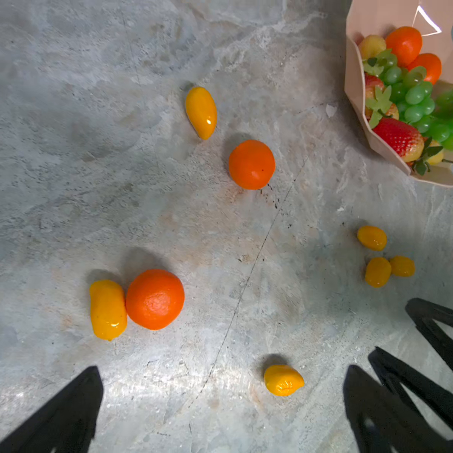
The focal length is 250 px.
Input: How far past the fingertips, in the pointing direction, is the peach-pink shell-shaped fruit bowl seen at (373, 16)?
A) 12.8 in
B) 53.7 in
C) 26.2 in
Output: A
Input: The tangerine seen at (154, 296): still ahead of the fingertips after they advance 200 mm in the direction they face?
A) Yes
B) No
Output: B
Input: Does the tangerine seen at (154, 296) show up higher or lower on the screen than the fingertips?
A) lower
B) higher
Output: B
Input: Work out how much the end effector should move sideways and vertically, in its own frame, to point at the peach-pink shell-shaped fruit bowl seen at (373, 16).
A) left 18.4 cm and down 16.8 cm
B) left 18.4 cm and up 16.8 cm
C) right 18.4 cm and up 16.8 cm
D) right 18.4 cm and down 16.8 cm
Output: C
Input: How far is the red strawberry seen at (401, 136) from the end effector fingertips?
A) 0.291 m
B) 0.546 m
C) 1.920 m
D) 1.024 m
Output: A
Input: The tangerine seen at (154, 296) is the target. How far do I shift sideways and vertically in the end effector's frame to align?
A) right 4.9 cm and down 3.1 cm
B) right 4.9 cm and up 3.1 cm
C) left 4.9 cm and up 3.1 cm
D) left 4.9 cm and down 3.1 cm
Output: D
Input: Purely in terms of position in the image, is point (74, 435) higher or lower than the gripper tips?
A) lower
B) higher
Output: A
